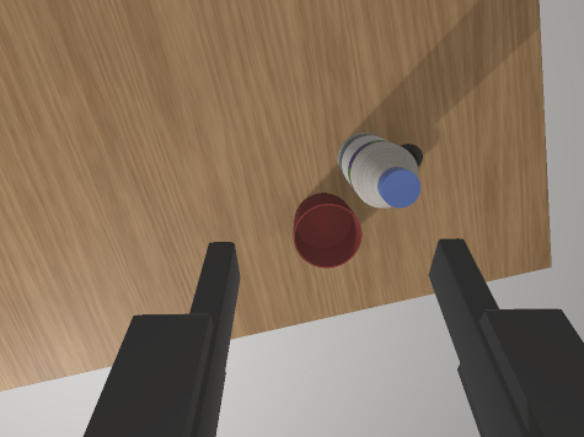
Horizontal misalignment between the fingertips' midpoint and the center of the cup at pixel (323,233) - 0.096 m
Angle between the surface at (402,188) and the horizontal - 0°
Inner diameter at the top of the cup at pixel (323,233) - 0.069 m
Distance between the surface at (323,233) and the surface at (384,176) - 0.171 m
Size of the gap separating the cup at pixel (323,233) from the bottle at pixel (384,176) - 0.022 m
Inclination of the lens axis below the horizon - 72°
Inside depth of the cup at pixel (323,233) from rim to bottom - 0.047 m
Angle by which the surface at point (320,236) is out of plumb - 90°
